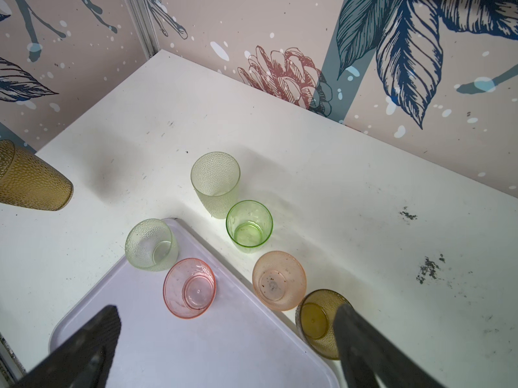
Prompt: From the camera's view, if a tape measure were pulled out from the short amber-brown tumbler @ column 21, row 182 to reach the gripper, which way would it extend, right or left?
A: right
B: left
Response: A

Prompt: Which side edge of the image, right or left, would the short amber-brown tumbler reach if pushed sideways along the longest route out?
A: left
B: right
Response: B

